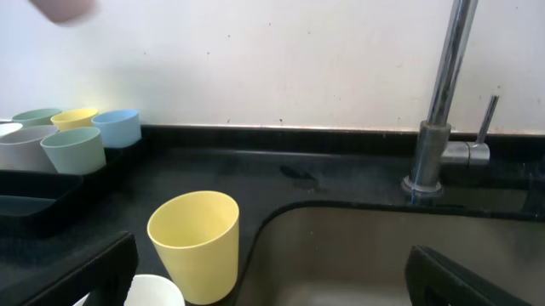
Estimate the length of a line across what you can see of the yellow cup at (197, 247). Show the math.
True size ≈ 6.8 cm
Endpoints: (155, 247), (238, 247)
Apparent size = 238 − 155 = 83 px
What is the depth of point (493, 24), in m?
0.390
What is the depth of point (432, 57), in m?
0.420
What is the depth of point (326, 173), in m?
0.457
